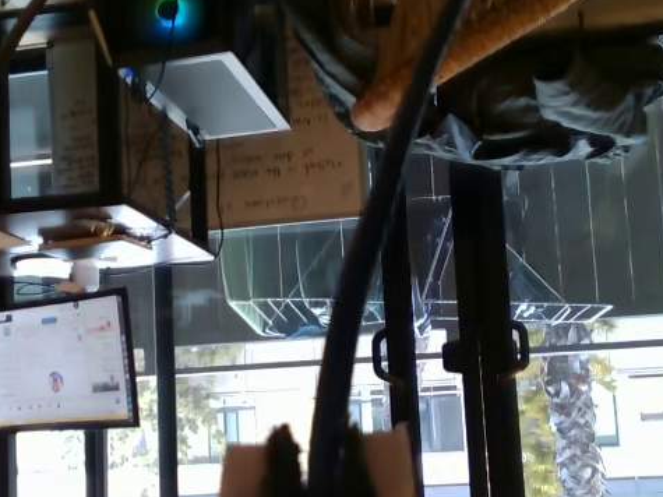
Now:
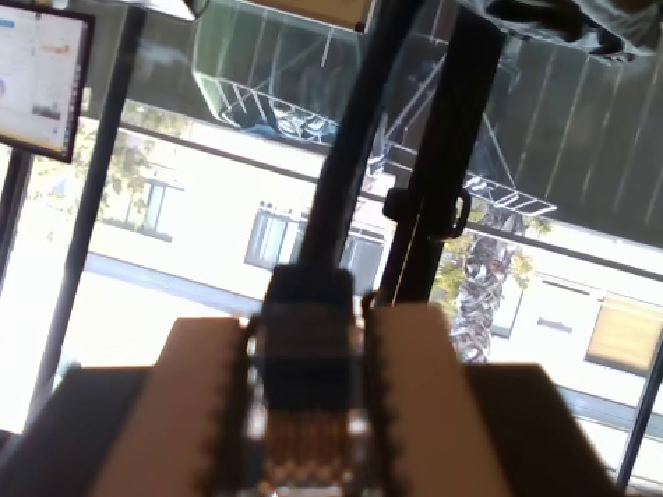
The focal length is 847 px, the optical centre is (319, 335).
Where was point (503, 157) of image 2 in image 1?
[540, 277]
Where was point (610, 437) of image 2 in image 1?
out of view
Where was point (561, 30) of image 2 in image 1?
[550, 148]
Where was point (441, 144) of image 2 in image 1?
[477, 285]
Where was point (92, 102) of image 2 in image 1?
[147, 361]
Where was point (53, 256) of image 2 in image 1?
out of view
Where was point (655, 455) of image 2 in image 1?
out of view
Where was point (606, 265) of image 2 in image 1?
out of view
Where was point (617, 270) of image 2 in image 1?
out of view
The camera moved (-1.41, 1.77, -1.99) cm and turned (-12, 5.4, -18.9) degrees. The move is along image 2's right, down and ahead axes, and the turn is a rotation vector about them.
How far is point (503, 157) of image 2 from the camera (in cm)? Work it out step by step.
In image 1: (540, 277)
Lens distortion: small
Without the rotation = (540, 277) rotated by (12, -5.4, 18.9) degrees = (499, 163)
Parallax in y = 163 − 157 = 6 px, too small to triangulate
Estimated depth ≈ 291.7 cm
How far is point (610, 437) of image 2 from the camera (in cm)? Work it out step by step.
In image 1: out of view, so can't triangulate
Estimated depth ≈ 297.8 cm
